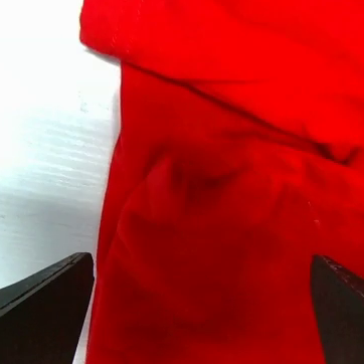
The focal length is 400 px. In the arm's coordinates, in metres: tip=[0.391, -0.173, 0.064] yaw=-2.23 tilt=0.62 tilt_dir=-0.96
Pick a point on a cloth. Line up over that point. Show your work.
Cloth: pixel (302, 125)
Where the gripper would land: (183, 225)
Error right in the image ≈ 0.057 m
Error up in the image ≈ 0.048 m
Image right, in the arm's axes = (cos(yaw), sin(yaw)) = (cos(-2.23), sin(-2.23)) = (-0.612, -0.790)
Image up, in the arm's axes = (-sin(yaw), cos(yaw)) = (0.790, -0.612)
Move = error right × image right + error up × image up = 0.057 × (-0.612, -0.790) + 0.048 × (0.790, -0.612) = (0.003, -0.074) m
New position = tip + move = (0.391, -0.173) + (0.003, -0.074) = (0.394, -0.247) m
Distance to move = √(0.003² + (-0.074)²) = 0.074 m
Lined up before the move (within 0.02 m)? 0.074 ≥ 0.02, so no
